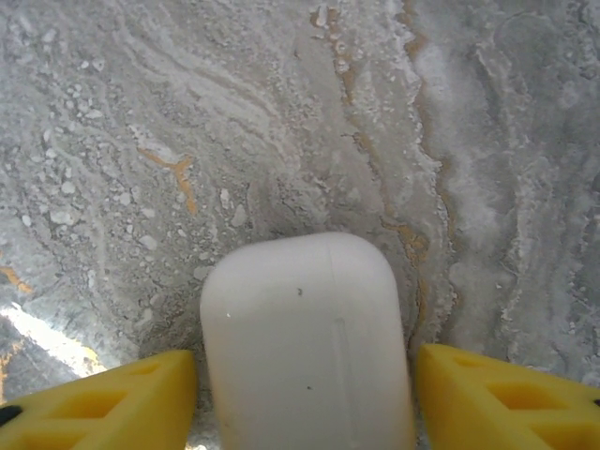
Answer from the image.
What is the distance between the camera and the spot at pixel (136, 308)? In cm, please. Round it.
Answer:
Around 9cm.
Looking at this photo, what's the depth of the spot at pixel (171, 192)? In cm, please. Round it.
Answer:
Around 9cm.
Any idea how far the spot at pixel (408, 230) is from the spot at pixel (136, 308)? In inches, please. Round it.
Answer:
Looks like 3in.
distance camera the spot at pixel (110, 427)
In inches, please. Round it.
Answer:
2in from the camera.
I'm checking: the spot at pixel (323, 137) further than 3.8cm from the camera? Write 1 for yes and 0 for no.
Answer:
1
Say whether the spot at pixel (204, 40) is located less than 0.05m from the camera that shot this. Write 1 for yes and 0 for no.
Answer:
0
